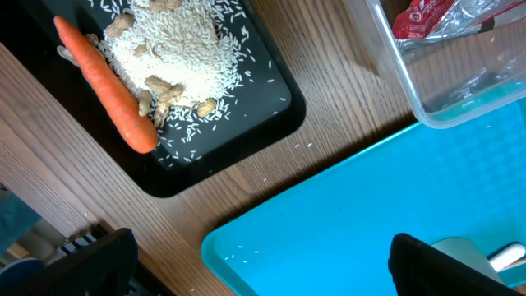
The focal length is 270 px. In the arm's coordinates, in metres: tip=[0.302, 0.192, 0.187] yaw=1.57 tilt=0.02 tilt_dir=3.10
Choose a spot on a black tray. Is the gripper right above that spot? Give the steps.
Black tray: at (265, 117)
Where the gripper would land: (263, 100)
Gap right in the picture ≈ 0.002 m
Gap up in the picture ≈ -0.019 m
Picture right, in the arm's axes = (cos(yaw), sin(yaw)) = (cos(1.57), sin(1.57)) = (0.001, 1.000)
Picture up, in the arm's axes = (-sin(yaw), cos(yaw)) = (-1.000, 0.001)
Move = gap right × picture right + gap up × picture up = 0.002 × (0.001, 1.000) + (-0.019) × (-1.000, 0.001) = (0.019, 0.002) m
Target = tip + move = (0.302, 0.192) + (0.019, 0.002) = (0.321, 0.194) m
Distance to move = √(0.019² + 0.002²) = 0.019 m
Lined up (within 0.02 m)? 0.019 < 0.02, so yes
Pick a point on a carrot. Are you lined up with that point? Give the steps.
Carrot: at (137, 131)
Where the gripper would land: (263, 100)
Gap right in the picture ≈ -0.122 m
Gap up in the picture ≈ -0.025 m
Picture right, in the arm's axes = (cos(yaw), sin(yaw)) = (cos(1.57), sin(1.57)) = (0.001, 1.000)
Picture up, in the arm's axes = (-sin(yaw), cos(yaw)) = (-1.000, 0.001)
Move = gap right × picture right + gap up × picture up = -0.122 × (0.001, 1.000) + (-0.025) × (-1.000, 0.001) = (0.025, -0.122) m
Target = tip + move = (0.302, 0.192) + (0.025, -0.122) = (0.327, 0.070) m
Distance to move = √(0.025² + (-0.122)²) = 0.125 m
Lined up (within 0.02 m)? 0.125 ≥ 0.02, so no
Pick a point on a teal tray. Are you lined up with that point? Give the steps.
Teal tray: at (431, 185)
Where the gripper would land: (263, 100)
Gap right in the picture ≈ 0.198 m
Gap up in the picture ≈ -0.099 m
Picture right, in the arm's axes = (cos(yaw), sin(yaw)) = (cos(1.57), sin(1.57)) = (0.001, 1.000)
Picture up, in the arm's axes = (-sin(yaw), cos(yaw)) = (-1.000, 0.001)
Move = gap right × picture right + gap up × picture up = 0.198 × (0.001, 1.000) + (-0.099) × (-1.000, 0.001) = (0.099, 0.198) m
Target = tip + move = (0.302, 0.192) + (0.099, 0.198) = (0.401, 0.390) m
Distance to move = √(0.099² + 0.198²) = 0.221 m
Lined up (within 0.02 m)? 0.221 ≥ 0.02, so no
